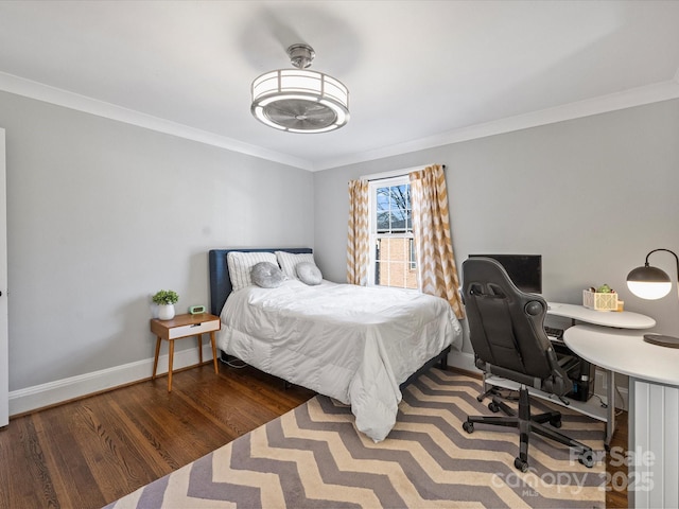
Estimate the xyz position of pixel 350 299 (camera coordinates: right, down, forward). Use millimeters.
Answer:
(107, 432, 2854)

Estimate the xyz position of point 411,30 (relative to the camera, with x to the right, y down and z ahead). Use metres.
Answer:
(0.40, -1.26, 1.67)

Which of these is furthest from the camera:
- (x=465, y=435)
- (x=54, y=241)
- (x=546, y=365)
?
(x=54, y=241)

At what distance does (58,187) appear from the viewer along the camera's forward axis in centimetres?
239

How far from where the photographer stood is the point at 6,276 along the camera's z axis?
2113 millimetres

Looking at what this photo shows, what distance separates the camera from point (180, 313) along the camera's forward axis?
121 inches

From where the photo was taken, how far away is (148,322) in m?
2.86

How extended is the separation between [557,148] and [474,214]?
868 millimetres

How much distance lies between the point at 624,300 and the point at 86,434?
13.3 ft

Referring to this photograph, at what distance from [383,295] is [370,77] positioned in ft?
6.37

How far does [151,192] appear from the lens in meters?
2.87

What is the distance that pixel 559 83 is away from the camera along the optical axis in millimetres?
2221

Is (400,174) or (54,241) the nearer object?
(54,241)

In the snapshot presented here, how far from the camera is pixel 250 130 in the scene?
3.16m

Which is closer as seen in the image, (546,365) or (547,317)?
(546,365)

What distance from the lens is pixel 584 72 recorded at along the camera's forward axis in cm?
208

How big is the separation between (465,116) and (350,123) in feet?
3.57

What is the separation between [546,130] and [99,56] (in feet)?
11.5

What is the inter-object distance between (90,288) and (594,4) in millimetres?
3877

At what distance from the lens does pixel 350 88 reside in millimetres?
2305

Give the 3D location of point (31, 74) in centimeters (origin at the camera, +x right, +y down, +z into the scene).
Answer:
(-222, -129, 214)

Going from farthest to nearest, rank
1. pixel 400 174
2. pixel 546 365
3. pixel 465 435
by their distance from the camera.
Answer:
pixel 400 174
pixel 465 435
pixel 546 365
